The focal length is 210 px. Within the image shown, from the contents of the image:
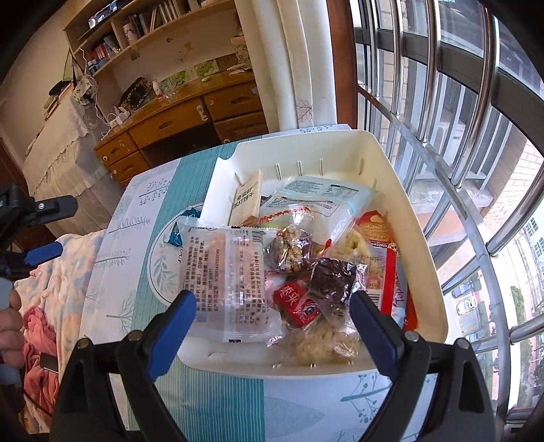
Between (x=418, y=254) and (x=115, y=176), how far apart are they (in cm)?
159.0

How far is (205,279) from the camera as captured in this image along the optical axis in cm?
16.1

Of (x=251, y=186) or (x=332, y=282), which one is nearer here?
(x=332, y=282)

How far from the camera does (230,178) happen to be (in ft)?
1.074

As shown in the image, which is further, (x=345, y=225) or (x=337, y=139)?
(x=337, y=139)

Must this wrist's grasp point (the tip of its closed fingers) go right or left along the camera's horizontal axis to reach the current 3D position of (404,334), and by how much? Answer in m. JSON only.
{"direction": "right", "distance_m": 0.053}

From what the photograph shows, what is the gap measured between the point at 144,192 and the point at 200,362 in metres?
0.468

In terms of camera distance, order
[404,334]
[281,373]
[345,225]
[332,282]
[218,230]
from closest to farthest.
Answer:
1. [404,334]
2. [281,373]
3. [332,282]
4. [218,230]
5. [345,225]

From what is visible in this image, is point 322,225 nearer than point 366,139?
Yes

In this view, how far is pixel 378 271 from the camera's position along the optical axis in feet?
0.568

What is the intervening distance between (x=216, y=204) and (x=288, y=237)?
0.115 metres

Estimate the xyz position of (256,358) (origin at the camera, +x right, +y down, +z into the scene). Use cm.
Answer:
(-1.9, 14.4, 20.9)

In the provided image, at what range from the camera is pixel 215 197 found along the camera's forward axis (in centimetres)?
27.2

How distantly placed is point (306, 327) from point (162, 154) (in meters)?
1.391

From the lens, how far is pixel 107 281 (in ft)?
1.079

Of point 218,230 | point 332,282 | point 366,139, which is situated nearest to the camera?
point 332,282

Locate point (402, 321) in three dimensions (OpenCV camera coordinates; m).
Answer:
(0.131, 0.088, 0.167)

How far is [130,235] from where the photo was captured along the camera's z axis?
0.386 meters

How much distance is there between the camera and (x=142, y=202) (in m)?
0.438

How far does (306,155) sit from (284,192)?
85 mm

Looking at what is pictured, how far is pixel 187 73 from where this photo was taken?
101.6 centimetres

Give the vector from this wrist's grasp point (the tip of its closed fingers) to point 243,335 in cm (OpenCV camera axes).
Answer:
(-2.6, 5.0, 3.2)

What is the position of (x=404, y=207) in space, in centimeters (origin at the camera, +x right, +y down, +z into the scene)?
(14.8, -3.0, 19.8)

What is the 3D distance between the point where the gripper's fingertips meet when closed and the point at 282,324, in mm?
70

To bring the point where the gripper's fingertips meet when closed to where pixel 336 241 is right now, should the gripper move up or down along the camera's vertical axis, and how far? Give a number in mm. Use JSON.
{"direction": "up", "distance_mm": 30}

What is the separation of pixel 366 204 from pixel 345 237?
71 millimetres

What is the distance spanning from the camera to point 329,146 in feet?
1.004
